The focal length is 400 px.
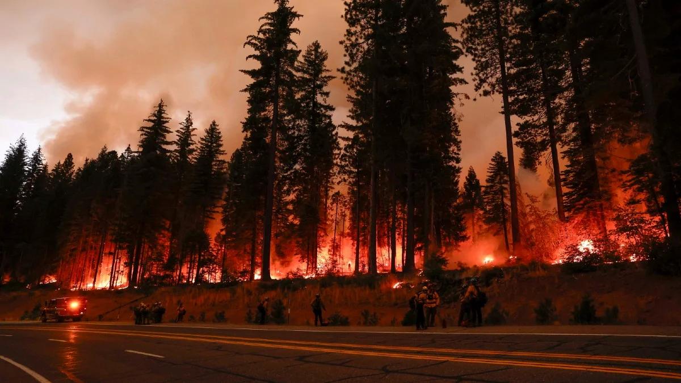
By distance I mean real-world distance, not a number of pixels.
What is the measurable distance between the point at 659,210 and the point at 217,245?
61.1 m

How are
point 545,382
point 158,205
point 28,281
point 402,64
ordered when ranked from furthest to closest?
point 28,281 → point 158,205 → point 402,64 → point 545,382

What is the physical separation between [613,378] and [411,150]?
22.9m

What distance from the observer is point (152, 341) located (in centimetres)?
1423

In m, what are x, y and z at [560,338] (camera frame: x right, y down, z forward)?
(5.01, 3.35, 9.03)

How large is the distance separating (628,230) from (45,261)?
8967 cm

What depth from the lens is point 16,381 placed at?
7.89 meters

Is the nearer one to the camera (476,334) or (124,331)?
(476,334)

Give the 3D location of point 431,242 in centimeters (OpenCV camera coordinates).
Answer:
(660, 373, 2895)

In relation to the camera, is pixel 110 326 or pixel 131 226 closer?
pixel 110 326

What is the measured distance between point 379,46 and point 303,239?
32437 millimetres

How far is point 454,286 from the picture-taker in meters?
19.4

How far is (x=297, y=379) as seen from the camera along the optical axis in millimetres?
6621

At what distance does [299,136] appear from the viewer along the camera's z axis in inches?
1590

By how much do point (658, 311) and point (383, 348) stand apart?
851 centimetres

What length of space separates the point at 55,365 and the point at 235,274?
28717mm

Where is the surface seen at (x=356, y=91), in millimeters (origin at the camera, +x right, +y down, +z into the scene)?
(1349, -8378, 33094)

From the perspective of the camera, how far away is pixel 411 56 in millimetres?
26328

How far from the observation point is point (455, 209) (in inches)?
2344

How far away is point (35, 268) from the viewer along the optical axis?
77.8 m

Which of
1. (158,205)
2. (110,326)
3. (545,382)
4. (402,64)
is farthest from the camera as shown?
(158,205)

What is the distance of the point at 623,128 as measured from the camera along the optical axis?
16.5m

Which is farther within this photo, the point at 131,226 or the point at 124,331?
the point at 131,226
